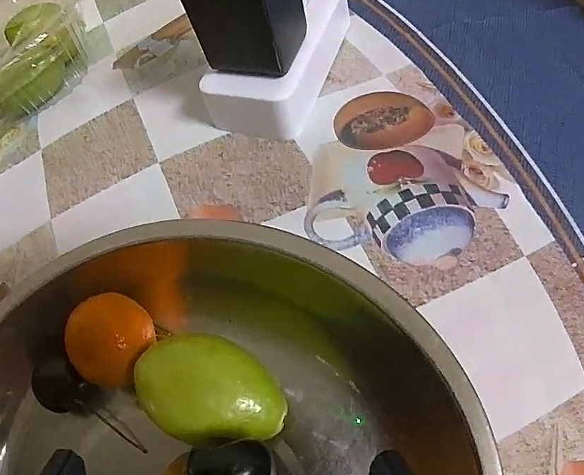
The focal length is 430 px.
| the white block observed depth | 0.193 m |
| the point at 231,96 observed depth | 0.197 m |
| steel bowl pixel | 227,231 |
